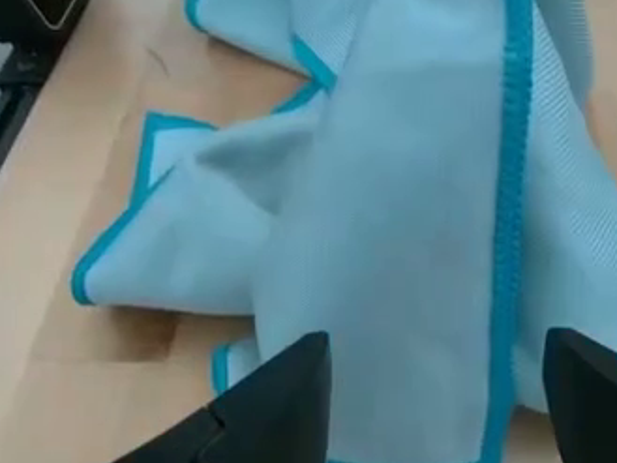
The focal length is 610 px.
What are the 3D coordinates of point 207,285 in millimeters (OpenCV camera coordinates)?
(-29, 16, 183)

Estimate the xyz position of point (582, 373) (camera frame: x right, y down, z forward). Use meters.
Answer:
(0.040, 0.021, 0.085)

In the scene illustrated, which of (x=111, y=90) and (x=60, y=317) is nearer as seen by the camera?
(x=60, y=317)

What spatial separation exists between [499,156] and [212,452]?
0.092m

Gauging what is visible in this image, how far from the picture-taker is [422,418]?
145 millimetres

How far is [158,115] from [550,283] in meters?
0.174

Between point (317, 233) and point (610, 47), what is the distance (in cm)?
16.9

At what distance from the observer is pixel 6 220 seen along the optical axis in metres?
0.239

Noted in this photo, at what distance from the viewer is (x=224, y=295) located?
182mm

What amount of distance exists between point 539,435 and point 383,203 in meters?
0.078

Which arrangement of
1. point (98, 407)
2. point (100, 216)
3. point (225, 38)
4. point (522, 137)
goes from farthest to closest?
point (225, 38) → point (100, 216) → point (98, 407) → point (522, 137)

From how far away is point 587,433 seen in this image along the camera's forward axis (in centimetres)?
8.3

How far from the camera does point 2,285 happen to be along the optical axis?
0.220 meters

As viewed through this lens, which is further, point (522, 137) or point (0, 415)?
point (0, 415)

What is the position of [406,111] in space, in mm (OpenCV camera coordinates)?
(22, -27, 135)

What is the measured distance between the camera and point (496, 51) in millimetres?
128

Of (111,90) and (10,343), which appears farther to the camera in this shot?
(111,90)

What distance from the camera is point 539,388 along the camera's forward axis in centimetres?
14.3

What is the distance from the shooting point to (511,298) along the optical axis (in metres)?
0.134

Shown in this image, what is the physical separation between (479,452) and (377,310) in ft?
0.144

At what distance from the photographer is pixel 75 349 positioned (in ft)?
0.654

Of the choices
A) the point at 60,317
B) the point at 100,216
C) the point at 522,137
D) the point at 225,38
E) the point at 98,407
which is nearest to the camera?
the point at 522,137

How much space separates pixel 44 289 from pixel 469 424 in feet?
0.491
